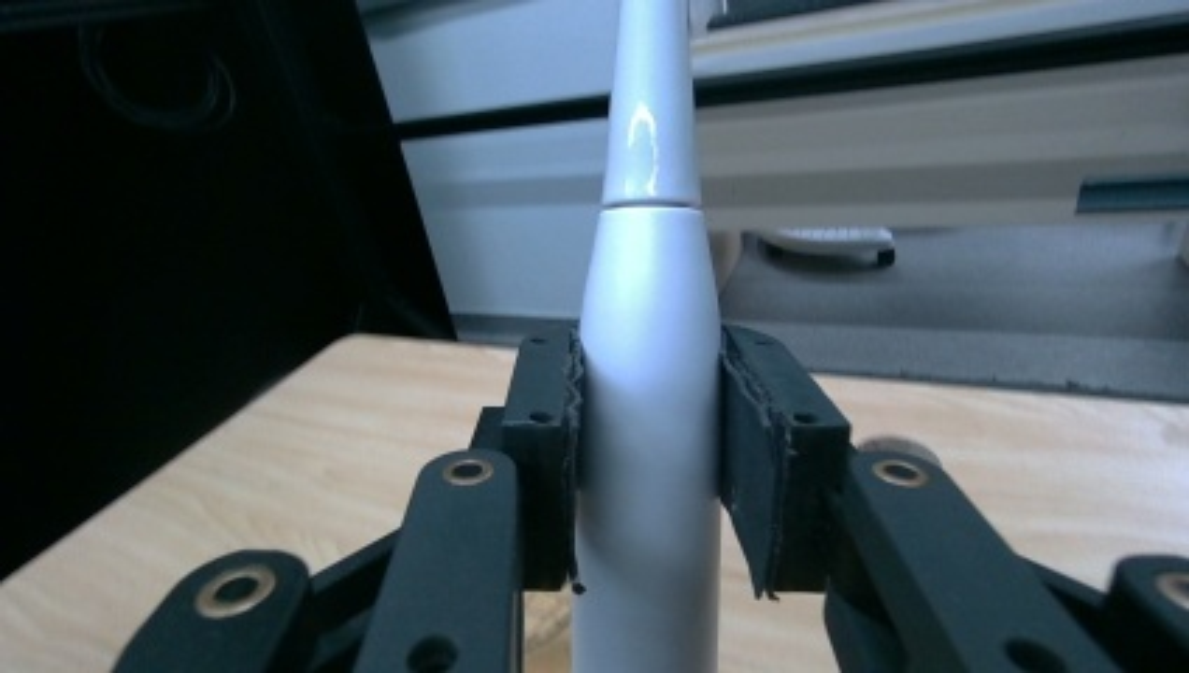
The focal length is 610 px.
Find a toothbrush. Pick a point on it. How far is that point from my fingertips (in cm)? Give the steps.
Where the fingertips would meet: at (641, 383), depth ≈ 11.2 cm
Toothbrush: at (646, 609), depth ≈ 9.4 cm
Ahead = object depth − fingertip depth = 9.4 − 11.2 = -1.8 cm
Right of the fingertips ≈ -0.1 cm
Down from the fingertips ≈ 3.4 cm
Total distance = √(ahead² + right² + down²) = √((-1.8)² + (-0.1)² + 3.4²) = 3.8 cm
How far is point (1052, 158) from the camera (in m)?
1.05
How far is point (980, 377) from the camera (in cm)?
121.5
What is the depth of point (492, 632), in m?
0.05
